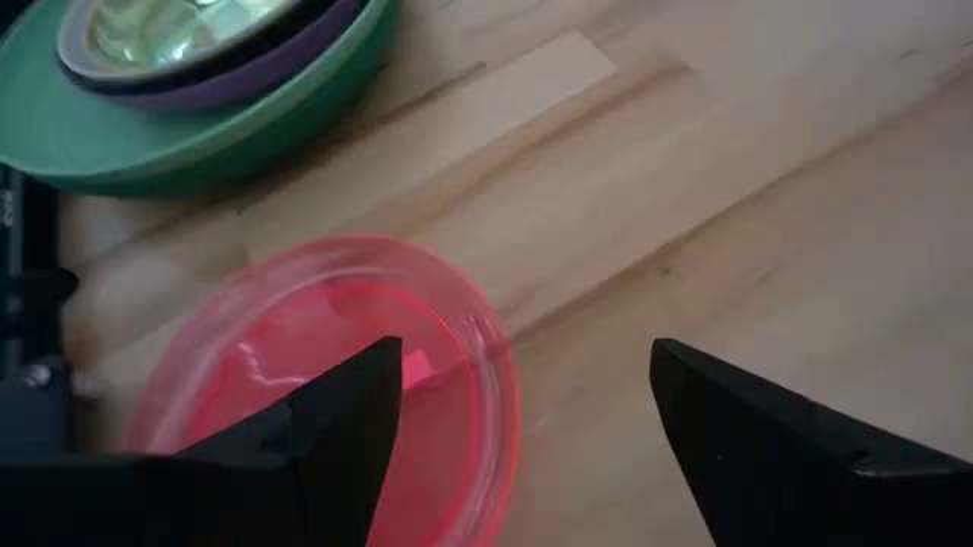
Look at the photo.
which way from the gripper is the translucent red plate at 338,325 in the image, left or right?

left

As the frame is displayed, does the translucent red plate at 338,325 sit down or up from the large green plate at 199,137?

down

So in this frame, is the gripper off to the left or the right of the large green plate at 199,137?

right

